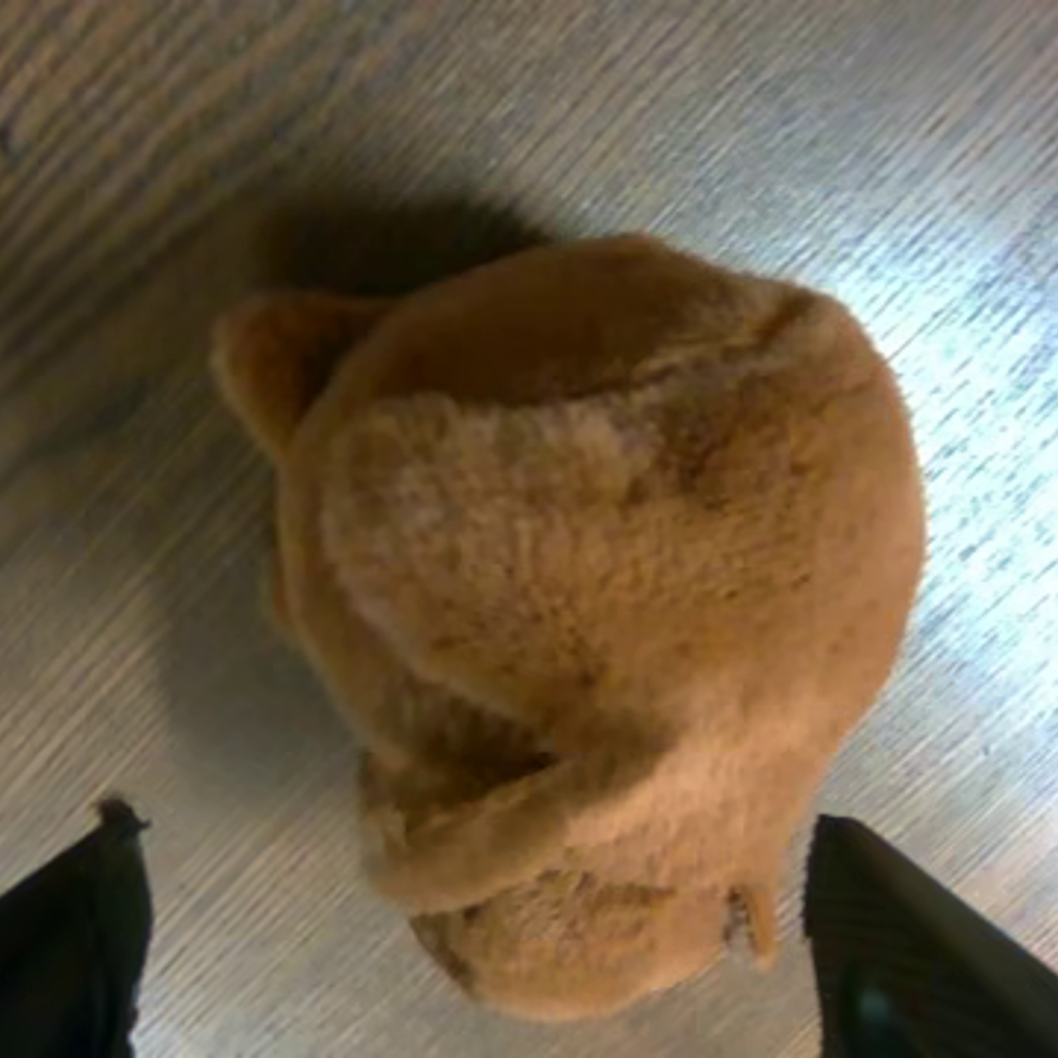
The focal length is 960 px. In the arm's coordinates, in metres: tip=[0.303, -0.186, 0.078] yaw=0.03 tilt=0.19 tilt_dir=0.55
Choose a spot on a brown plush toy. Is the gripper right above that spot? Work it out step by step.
Brown plush toy: at (583, 439)
Going straight down, the gripper lands at: (434, 806)
Gap right in the picture ~ 0.014 m
Gap up in the picture ~ 0.042 m
Picture right, in the arm's axes = (cos(yaw), sin(yaw)) = (cos(0.03), sin(0.03)) = (1.000, 0.030)
Picture up, in the arm's axes = (-sin(yaw), cos(yaw)) = (-0.030, 1.000)
Move = gap right * picture right + gap up * picture up = 0.014 * (1.000, 0.030) + 0.042 * (-0.030, 1.000) = (0.013, 0.042) m
New position = tip + move = (0.303, -0.186) + (0.013, 0.042) = (0.316, -0.144) m
Distance to move = sqrt(0.013**2 + 0.042**2) = 0.044 m
Lined up (within 0.02 m)? 0.044 >= 0.02, so no
